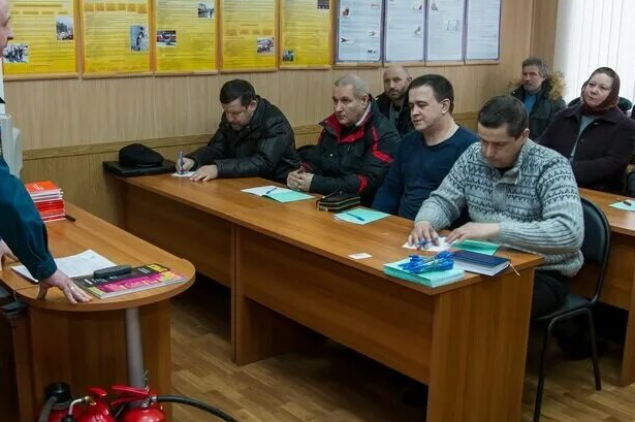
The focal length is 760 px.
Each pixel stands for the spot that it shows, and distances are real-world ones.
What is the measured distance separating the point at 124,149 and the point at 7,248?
177cm

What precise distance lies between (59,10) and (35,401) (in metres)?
2.29

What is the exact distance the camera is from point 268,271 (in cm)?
326

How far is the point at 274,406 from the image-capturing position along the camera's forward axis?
3.13 m

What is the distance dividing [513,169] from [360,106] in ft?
3.63

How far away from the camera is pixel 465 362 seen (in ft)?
8.48

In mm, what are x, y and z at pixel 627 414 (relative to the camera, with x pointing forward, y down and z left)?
(3149, 827, -1255)

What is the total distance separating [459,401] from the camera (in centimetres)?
262

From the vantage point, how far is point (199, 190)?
383 centimetres

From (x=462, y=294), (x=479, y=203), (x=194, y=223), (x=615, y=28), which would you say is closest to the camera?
(x=462, y=294)

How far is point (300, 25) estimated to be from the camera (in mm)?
4885

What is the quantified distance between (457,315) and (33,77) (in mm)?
2625

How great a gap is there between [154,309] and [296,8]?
2.86 metres

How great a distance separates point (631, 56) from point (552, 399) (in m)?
3.49

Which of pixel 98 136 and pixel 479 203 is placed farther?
pixel 98 136

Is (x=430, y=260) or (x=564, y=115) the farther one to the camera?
(x=564, y=115)

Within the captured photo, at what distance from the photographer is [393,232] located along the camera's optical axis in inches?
119

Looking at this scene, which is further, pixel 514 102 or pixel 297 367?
pixel 297 367

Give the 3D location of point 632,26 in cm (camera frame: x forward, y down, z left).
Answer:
(579, -137, -234)

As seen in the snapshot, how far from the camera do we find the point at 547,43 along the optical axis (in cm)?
631

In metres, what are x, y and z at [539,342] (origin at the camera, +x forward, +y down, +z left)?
(3.87, 0.66, -1.11)

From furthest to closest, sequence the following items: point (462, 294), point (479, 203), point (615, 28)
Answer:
point (615, 28) > point (479, 203) > point (462, 294)

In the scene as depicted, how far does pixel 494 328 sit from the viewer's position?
8.70ft
